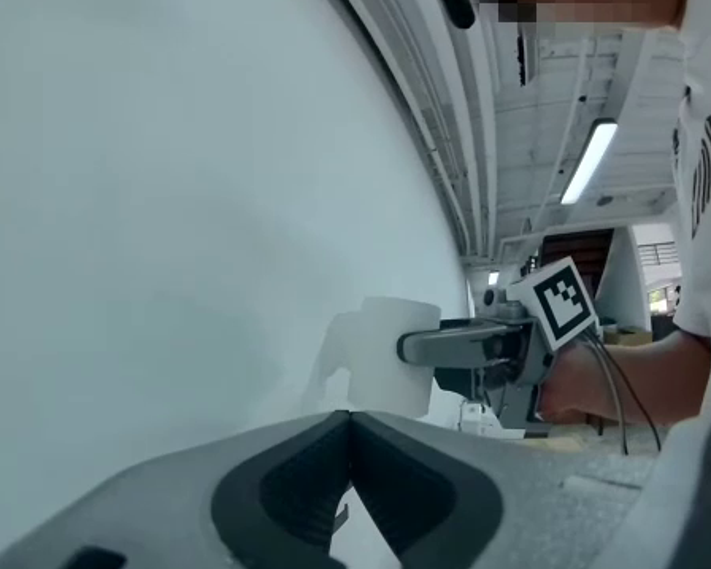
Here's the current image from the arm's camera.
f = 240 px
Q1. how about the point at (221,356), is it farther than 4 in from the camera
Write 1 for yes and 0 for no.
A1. 1

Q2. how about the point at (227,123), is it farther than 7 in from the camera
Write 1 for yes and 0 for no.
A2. 1

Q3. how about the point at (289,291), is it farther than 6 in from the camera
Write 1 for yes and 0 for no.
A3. 1

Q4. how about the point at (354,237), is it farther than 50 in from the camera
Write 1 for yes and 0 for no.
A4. 0

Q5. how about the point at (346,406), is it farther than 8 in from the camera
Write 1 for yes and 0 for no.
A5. 1

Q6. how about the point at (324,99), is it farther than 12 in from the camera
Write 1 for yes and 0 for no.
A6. 1

